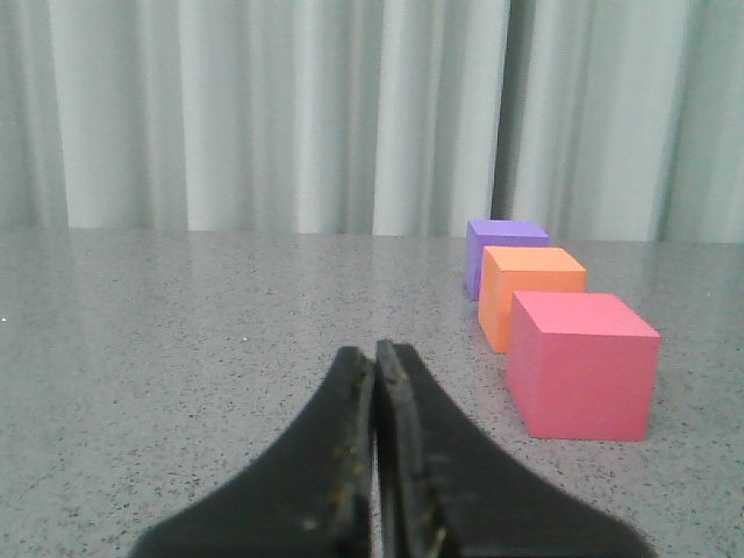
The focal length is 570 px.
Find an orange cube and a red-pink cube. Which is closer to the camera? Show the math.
Orange cube: at (513, 267), depth ≈ 38.7 cm
Red-pink cube: at (582, 359), depth ≈ 29.0 cm
Comparison: 29.0 < 38.7
Answer: red-pink cube
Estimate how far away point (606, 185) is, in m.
0.73
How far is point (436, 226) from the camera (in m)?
0.74
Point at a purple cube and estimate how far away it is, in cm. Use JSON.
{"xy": [484, 231], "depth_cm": 49.6}
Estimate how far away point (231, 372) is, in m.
0.36
